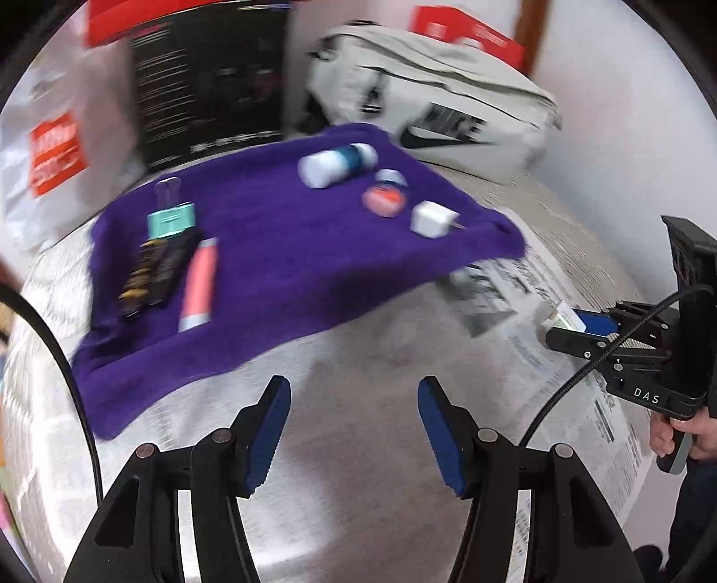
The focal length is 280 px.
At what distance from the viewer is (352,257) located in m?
0.21

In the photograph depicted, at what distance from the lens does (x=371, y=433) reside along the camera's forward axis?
0.473 feet

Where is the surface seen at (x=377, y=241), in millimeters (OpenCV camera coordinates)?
(19, -59, 227)

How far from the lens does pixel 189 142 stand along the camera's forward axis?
0.28 m

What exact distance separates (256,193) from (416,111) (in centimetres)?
22.7

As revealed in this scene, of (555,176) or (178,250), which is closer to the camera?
(178,250)

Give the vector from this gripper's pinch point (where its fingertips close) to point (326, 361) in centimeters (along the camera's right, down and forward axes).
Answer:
(-1.7, -0.4, 3.7)

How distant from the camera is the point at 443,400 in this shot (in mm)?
94

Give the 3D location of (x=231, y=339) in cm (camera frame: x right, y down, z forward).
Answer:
(-6.7, 1.6, 14.0)

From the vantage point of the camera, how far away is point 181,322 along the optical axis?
0.16 meters

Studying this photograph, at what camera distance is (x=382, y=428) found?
0.481ft

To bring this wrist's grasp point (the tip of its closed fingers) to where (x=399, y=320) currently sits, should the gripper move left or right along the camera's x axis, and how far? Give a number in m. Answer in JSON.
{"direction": "right", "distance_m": 0.032}

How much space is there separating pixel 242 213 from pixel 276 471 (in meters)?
0.21

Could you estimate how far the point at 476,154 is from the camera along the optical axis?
1.043ft

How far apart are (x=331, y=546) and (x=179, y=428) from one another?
109 millimetres

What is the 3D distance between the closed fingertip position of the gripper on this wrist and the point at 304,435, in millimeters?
44

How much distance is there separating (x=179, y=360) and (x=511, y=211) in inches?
14.39

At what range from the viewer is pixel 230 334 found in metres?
0.14

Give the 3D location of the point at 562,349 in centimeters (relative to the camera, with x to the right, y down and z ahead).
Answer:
(16.1, 2.9, 16.7)

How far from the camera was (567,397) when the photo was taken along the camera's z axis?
0.16m

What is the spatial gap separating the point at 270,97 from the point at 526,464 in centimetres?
43.6

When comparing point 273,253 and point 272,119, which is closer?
point 273,253

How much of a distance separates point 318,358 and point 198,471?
11.4 centimetres

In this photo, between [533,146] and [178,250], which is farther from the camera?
[533,146]

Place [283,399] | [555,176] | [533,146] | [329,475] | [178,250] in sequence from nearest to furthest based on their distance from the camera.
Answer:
[283,399] < [329,475] < [178,250] < [533,146] < [555,176]

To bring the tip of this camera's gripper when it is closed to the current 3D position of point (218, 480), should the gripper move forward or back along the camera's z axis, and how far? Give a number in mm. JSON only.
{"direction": "back", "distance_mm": 76}

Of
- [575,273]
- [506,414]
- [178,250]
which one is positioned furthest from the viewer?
[575,273]
